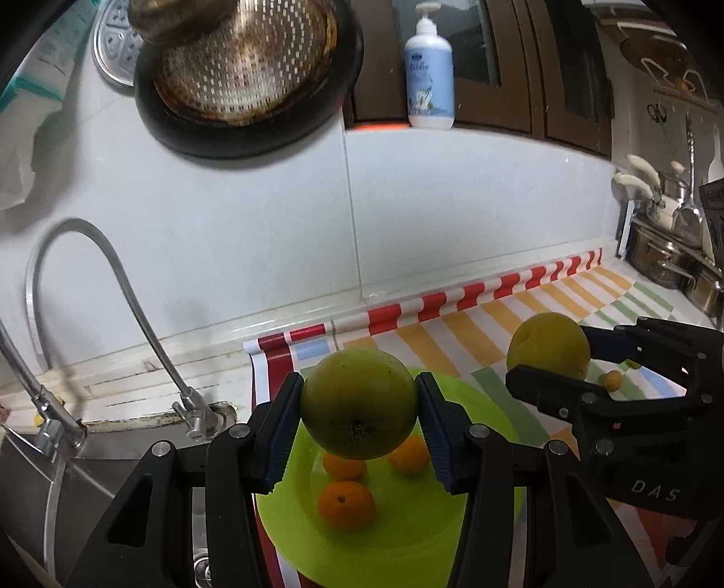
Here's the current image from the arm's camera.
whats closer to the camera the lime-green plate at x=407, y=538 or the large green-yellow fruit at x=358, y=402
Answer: The large green-yellow fruit.
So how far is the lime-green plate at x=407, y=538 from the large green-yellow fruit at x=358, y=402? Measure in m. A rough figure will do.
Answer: 0.15 m.
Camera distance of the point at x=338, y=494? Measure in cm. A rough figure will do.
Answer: 16 cm.
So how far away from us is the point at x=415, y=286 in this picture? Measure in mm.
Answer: 370 mm.
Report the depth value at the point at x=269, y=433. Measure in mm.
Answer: 75 mm.
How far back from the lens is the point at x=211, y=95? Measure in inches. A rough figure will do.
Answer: 6 in.
